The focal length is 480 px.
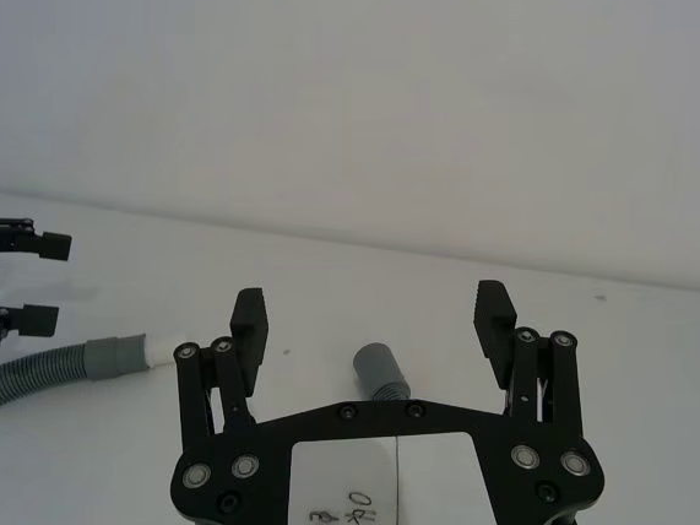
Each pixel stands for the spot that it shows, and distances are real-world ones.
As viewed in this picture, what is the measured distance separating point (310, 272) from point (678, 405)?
303mm

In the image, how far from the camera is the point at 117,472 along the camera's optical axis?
0.280 metres

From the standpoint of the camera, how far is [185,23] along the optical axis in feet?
1.331

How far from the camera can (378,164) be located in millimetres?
438

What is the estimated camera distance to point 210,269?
0.450 m

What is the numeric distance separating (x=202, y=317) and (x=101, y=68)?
0.846 ft

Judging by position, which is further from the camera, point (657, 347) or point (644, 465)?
point (657, 347)

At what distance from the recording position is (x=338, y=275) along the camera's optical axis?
44.9 centimetres

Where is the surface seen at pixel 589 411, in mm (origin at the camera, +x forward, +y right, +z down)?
(324, 161, 101)

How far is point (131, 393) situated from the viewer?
0.327 m

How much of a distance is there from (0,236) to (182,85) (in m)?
0.214

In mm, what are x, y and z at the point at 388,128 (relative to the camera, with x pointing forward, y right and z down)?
(416, 33, -117)

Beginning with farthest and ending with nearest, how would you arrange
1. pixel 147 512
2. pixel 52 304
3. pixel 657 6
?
1. pixel 52 304
2. pixel 657 6
3. pixel 147 512

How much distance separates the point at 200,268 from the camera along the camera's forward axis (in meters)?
0.451

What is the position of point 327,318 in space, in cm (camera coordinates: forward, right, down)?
(39.8, -1.8, 4.6)

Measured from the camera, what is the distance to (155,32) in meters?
0.416

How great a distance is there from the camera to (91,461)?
11.25 inches

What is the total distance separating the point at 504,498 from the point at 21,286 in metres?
0.448

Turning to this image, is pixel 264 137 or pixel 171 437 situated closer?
pixel 171 437

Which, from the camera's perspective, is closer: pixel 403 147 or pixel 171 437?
pixel 171 437

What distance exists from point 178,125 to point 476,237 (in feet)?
1.005

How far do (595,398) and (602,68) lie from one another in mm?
241

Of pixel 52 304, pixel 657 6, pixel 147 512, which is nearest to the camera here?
pixel 147 512
